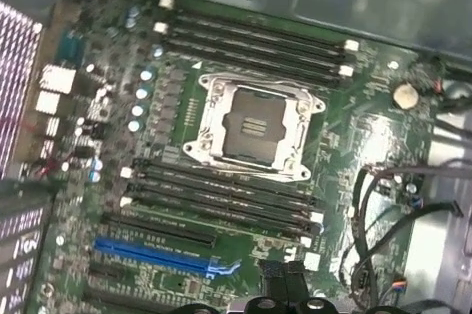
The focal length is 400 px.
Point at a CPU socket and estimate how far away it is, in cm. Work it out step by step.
Position in the image: (254, 127)
Endpoints: (203, 115), (306, 137)
Size in the image = √((306 - 203)² + (137 - 115)²) = 105 px
True size ≈ 8.3 cm
Distance = focal length · true size / size in the image = 400 · 8.3 / 105 = 31.6 cm
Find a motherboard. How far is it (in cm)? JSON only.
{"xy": [214, 130], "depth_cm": 30.8}
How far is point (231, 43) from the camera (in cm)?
31.8
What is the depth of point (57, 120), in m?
0.298
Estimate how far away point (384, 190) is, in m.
0.315
